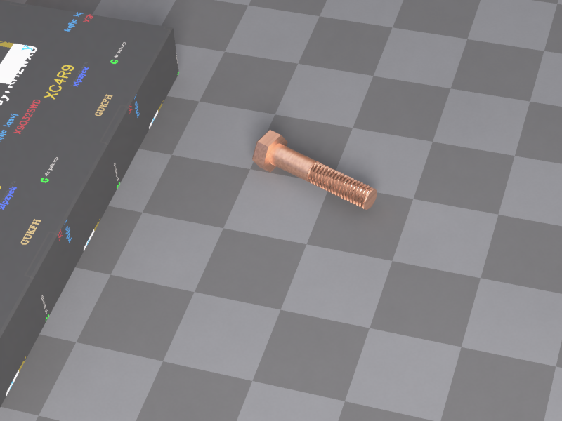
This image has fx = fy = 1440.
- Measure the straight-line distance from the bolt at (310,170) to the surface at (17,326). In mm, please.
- 116 mm.
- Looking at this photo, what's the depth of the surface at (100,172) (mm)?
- 482 mm.
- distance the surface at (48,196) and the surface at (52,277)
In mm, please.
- 28 mm.
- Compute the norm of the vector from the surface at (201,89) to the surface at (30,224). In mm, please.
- 105 mm.
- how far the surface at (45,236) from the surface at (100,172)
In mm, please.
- 37 mm.
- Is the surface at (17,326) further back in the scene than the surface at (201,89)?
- No.
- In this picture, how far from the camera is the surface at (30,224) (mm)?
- 459 mm.
